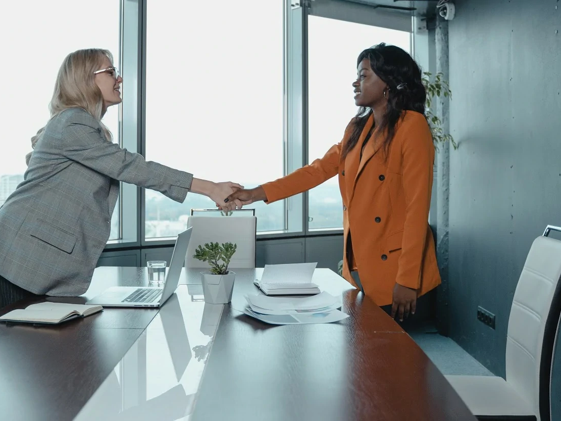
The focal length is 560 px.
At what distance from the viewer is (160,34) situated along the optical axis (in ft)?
13.1

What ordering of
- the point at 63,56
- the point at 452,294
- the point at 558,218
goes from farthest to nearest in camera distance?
1. the point at 452,294
2. the point at 63,56
3. the point at 558,218

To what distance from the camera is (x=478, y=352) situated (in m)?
3.75

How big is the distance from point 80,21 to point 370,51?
2.29 metres

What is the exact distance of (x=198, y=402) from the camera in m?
0.98

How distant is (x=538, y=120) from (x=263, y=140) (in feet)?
6.92

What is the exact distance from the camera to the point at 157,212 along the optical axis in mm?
4038

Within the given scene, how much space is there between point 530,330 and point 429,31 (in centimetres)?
360

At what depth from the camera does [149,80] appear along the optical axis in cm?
394

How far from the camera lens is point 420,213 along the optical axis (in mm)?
2048

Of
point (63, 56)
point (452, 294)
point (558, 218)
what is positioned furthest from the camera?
point (452, 294)

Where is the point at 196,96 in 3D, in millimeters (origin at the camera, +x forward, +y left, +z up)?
(4210, 634, 858)

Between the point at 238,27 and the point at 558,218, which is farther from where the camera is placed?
the point at 238,27

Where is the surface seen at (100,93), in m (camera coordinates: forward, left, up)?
(2.09, 0.68, 0.44)

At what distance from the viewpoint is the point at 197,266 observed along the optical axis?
9.50 ft

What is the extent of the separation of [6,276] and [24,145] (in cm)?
191

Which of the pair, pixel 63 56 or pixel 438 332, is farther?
pixel 438 332

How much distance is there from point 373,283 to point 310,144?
2.66 meters

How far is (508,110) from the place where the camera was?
11.1ft

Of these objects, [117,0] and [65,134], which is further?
[117,0]

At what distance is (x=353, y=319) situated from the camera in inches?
64.2

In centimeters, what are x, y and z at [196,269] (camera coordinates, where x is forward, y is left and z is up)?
(263, 40, -28)

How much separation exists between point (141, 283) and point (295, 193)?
93cm
